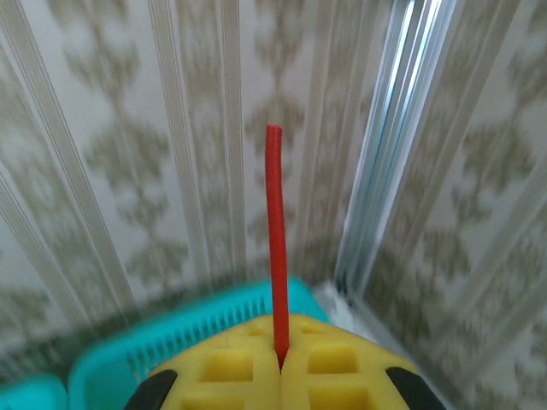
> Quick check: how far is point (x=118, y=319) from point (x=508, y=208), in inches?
17.0 in.
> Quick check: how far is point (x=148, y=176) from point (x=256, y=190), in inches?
4.8 in.
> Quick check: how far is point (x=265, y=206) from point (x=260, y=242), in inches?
2.3 in.
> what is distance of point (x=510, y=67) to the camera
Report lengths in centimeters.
27.9 cm.
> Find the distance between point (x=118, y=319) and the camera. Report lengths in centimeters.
38.8 cm.
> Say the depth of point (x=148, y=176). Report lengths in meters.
0.303 m.
